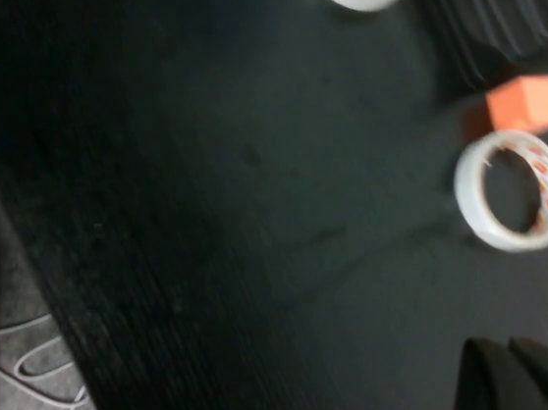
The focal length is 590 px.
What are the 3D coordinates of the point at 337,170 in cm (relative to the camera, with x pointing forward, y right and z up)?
(42.6, 4.5, 2.5)

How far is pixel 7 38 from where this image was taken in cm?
35.4

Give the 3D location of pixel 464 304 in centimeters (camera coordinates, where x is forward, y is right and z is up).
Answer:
(44.8, 14.2, -7.5)

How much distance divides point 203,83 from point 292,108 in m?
0.065

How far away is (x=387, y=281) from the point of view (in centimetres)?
42.5

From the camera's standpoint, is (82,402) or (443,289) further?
(82,402)

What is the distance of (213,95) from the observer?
39.9cm

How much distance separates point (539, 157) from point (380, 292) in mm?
187

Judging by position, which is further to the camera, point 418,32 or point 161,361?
point 418,32

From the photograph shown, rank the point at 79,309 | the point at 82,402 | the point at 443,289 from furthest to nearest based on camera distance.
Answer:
1. the point at 82,402
2. the point at 443,289
3. the point at 79,309

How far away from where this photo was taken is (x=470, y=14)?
48.0 cm

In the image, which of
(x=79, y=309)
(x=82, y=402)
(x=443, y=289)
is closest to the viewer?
(x=79, y=309)

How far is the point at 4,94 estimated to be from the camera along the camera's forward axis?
347mm

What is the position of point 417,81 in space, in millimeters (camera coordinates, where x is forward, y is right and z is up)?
(470, 112, 96)

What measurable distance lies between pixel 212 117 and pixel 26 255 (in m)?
0.145

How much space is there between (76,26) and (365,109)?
207 millimetres

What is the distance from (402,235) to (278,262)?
101 millimetres

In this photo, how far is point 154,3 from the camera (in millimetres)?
394

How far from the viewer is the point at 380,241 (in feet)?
1.408

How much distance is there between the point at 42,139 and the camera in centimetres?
35.1

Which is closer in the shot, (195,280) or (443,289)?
(195,280)

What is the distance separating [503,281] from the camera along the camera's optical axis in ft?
1.529

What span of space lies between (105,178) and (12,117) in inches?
2.43
